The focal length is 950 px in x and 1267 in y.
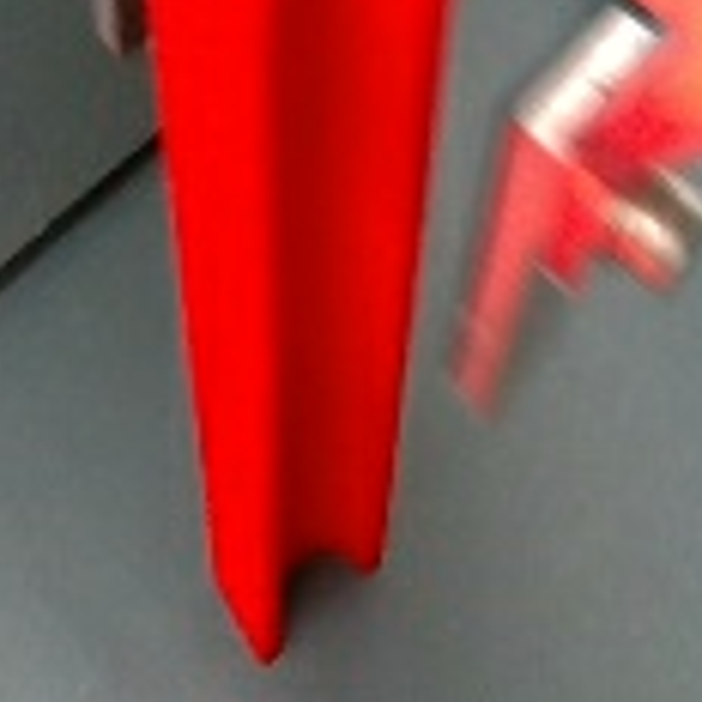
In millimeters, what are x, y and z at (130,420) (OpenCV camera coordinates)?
(-61, 14, 256)

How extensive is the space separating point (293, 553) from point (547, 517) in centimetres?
6.6

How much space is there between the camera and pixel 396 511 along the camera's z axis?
0.249 metres

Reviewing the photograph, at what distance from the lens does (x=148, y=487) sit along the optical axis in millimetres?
247

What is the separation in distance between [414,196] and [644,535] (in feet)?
0.408

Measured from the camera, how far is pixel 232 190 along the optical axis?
13.1cm

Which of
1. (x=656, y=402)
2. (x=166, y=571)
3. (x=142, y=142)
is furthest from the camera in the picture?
(x=142, y=142)

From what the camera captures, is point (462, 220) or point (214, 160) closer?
point (214, 160)

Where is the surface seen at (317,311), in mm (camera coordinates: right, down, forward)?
(-7, -6, 185)

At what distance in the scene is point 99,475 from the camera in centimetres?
24.8

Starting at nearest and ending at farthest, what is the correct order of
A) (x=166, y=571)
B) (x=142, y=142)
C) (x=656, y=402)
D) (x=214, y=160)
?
(x=214, y=160) → (x=166, y=571) → (x=656, y=402) → (x=142, y=142)

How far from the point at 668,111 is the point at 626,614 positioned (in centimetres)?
15.0

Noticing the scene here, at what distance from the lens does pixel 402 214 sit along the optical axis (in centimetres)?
16.1

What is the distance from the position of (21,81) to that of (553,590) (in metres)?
0.181

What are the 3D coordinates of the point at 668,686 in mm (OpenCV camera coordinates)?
(74, 60, 232)

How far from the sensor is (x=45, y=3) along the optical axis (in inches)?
10.68

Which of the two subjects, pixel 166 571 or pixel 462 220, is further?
pixel 462 220

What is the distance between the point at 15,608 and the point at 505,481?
12.8cm

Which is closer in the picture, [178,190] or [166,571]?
[178,190]

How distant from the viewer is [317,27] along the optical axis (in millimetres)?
142

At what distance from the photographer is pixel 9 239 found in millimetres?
268

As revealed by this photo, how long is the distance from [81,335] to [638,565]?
15.7 cm

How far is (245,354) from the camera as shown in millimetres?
153
